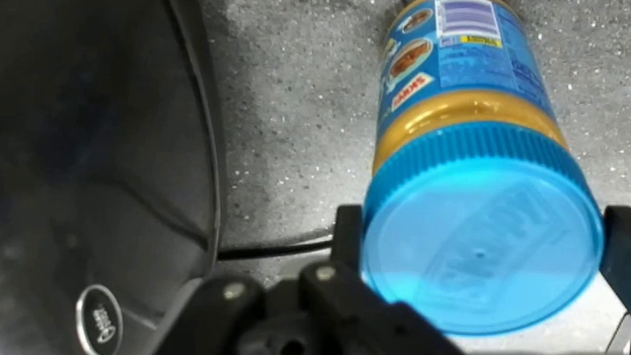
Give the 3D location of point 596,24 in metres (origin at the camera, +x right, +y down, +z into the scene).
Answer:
(0.140, -0.076, 0.259)

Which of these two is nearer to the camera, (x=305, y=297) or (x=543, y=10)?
(x=305, y=297)

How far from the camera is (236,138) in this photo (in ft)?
1.095

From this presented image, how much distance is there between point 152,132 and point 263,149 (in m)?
0.102

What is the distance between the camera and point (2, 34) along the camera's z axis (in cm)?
17.0

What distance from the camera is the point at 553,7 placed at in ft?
0.840

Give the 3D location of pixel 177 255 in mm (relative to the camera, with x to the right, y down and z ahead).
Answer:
(-67, 38, 281)

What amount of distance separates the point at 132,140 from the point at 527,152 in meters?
0.155

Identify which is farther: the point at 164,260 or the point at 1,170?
the point at 164,260

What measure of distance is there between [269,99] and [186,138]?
0.197 feet

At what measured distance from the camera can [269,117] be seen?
1.052 feet

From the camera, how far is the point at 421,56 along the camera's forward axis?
0.692 feet

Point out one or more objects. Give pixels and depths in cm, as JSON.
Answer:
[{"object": "peanut butter jar", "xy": [471, 65], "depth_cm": 19.4}, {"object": "blue lid", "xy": [483, 252], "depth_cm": 15.5}]

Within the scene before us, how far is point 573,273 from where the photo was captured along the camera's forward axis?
0.503 feet

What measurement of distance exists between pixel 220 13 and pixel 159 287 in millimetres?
136

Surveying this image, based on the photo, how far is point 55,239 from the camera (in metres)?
0.192

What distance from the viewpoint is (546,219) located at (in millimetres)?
147

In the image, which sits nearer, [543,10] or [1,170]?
[1,170]
